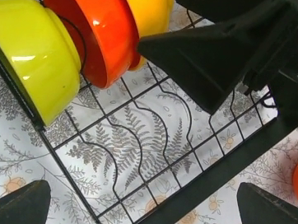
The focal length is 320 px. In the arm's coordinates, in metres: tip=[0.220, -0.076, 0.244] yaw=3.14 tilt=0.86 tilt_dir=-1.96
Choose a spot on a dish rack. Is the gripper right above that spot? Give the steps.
Dish rack: at (177, 211)
Where the gripper would land: (62, 148)
Gap right in the image ~ 0.112 m
Gap up in the image ~ -0.069 m
Image right, in the arm's axes = (cos(yaw), sin(yaw)) = (cos(3.14), sin(3.14)) = (-1.000, 0.002)
Image up, in the arm's axes = (-sin(yaw), cos(yaw)) = (-0.002, -1.000)
Move = gap right * image right + gap up * image up = 0.112 * (-1.000, 0.002) + (-0.069) * (-0.002, -1.000) = (-0.112, 0.069) m
New position = tip + move = (0.220, -0.076) + (-0.112, 0.069) = (0.108, -0.007) m
Distance to move = sqrt((-0.112)**2 + 0.069**2) = 0.132 m
Lined up (within 0.02 m)? 0.132 >= 0.02, so no
